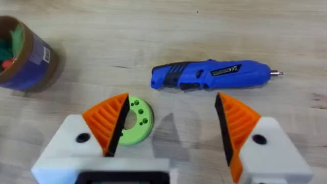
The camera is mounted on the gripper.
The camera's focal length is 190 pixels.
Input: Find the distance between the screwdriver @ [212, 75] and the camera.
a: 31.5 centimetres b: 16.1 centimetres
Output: a: 31.5 centimetres
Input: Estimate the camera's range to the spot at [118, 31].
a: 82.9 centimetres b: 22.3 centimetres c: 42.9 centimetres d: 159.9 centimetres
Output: c: 42.9 centimetres
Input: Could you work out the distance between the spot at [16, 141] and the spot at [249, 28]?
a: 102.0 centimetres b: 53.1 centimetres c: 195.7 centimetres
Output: b: 53.1 centimetres
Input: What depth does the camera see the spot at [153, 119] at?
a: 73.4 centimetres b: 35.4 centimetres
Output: b: 35.4 centimetres
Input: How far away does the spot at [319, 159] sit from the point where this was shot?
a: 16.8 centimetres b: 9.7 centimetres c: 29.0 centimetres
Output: c: 29.0 centimetres
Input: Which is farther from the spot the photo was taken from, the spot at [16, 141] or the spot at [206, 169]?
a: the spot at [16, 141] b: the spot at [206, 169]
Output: a: the spot at [16, 141]
